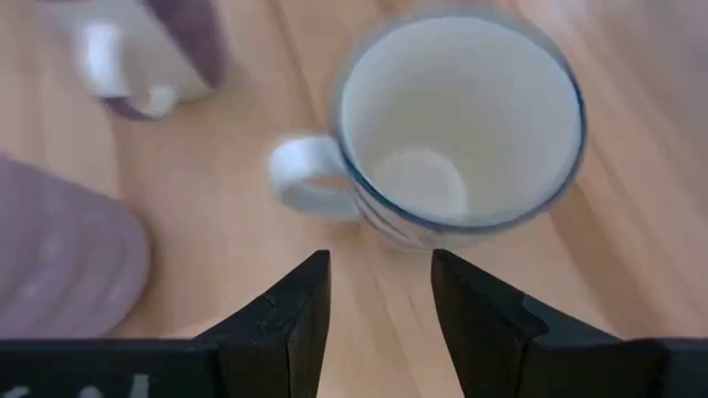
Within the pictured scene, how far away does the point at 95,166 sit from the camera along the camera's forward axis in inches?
9.35

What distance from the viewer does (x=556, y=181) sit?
0.122 m

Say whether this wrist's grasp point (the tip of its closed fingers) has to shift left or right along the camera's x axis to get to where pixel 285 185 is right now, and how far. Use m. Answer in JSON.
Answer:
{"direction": "left", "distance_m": 0.035}

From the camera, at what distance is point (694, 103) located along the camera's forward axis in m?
0.240

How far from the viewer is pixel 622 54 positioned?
253 mm

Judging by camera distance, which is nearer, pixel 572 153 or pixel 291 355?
pixel 291 355

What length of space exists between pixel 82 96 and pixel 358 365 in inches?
10.33

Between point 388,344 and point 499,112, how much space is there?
134 mm

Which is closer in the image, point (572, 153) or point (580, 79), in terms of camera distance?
point (572, 153)

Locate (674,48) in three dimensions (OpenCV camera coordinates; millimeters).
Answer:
(229, -109, 253)

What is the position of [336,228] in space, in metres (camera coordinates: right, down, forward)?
(-0.009, 0.016, 0.220)

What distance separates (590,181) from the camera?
226 mm

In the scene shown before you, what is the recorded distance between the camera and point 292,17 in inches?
10.62

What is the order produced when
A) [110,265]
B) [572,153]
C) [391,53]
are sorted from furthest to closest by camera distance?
[110,265]
[391,53]
[572,153]

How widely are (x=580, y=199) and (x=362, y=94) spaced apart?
0.165 metres

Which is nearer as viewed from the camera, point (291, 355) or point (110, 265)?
point (291, 355)

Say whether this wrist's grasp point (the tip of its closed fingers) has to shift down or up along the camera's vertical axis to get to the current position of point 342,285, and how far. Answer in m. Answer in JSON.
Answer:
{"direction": "down", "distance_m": 0.031}

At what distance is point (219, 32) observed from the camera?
22.4 cm

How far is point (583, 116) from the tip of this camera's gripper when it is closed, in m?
0.085

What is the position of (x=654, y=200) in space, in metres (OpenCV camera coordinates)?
(0.188, 0.000, 0.221)

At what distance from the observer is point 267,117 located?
0.245 meters

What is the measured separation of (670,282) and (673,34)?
180 millimetres

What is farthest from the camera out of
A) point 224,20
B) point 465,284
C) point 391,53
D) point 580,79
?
point 224,20

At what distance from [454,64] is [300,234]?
0.418ft

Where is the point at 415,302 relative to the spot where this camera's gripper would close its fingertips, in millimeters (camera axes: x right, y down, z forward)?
(26, 39, 97)

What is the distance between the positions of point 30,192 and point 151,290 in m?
0.093

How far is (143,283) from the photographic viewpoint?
0.204 meters
